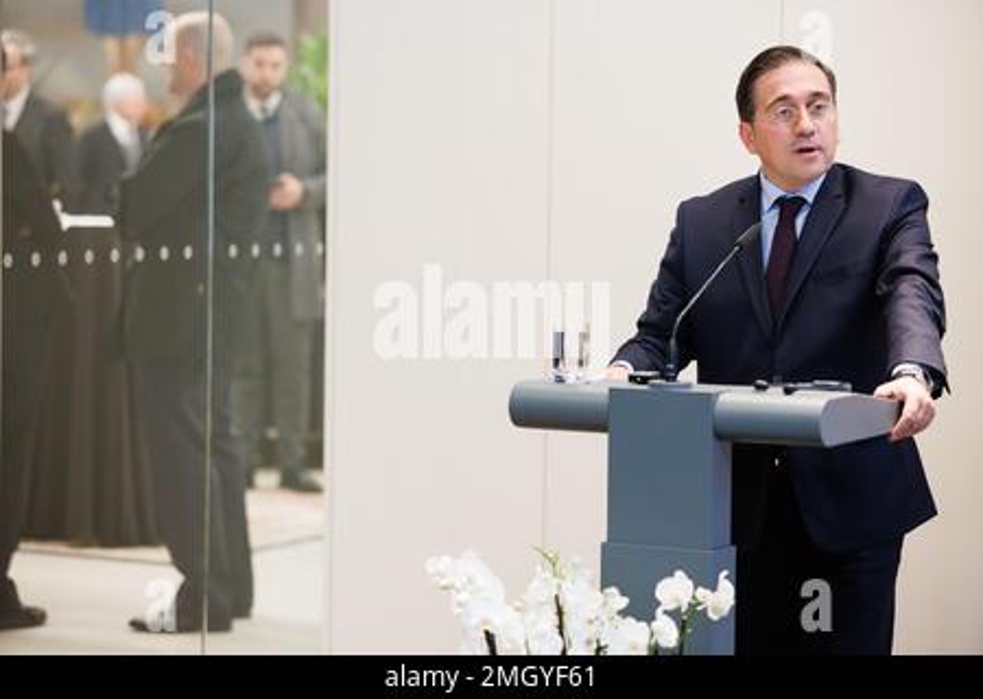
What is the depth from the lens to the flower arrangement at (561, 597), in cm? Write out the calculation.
Opposite edges: (437, 587), (733, 587)
True size across the line of sight ≈ 34.0 cm
Size in pixels = 733 - 437 = 296 px
Focal length ≈ 3150 px
Distance from the camera = focal length · true size / size in pixels = 3150 · 34.0 / 296 = 361.8 cm
